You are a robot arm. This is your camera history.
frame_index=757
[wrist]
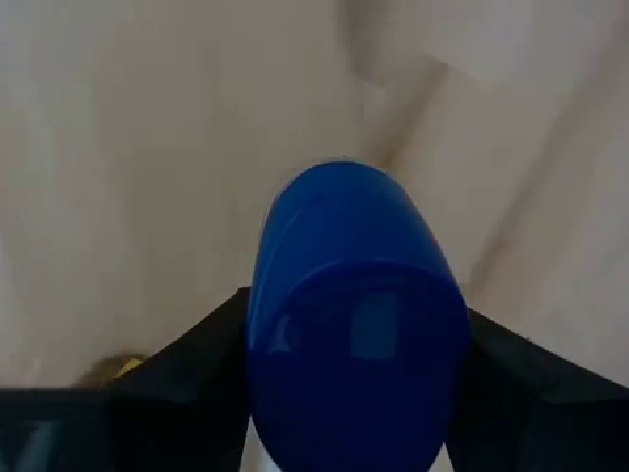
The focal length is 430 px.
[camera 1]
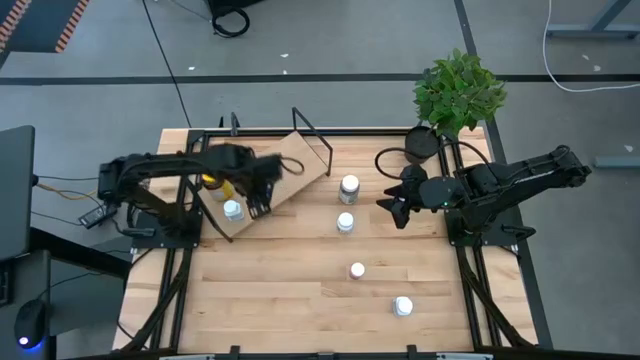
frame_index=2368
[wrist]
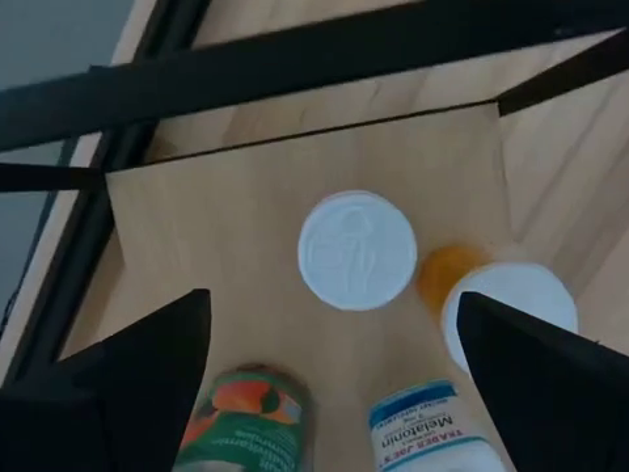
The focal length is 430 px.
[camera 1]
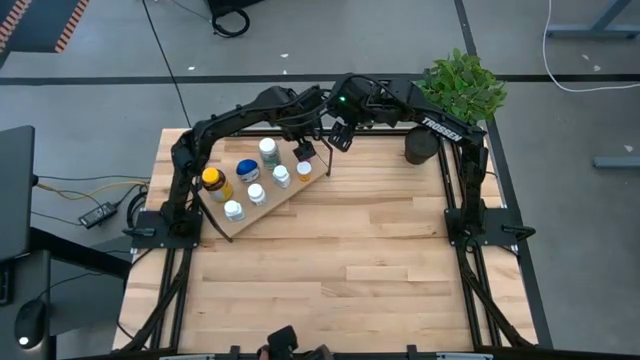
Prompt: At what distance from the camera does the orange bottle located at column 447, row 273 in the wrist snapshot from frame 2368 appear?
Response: About 6.9 inches

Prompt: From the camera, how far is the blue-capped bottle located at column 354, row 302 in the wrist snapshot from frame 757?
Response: About 2.9 inches

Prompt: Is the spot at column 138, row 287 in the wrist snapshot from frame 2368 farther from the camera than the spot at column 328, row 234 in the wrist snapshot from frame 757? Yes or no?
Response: Yes

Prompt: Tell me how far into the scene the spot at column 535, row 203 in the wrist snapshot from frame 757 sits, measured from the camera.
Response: About 9.9 inches

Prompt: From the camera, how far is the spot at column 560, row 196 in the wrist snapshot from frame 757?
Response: About 9.9 inches

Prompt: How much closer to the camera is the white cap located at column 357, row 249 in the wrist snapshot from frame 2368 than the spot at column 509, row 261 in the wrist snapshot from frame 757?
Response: 4.8 inches

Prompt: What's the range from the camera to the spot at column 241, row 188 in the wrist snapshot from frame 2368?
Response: About 8.3 inches

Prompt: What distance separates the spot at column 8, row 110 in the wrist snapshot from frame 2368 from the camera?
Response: About 3.0 inches

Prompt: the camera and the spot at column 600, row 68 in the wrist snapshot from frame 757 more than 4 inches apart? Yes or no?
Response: Yes

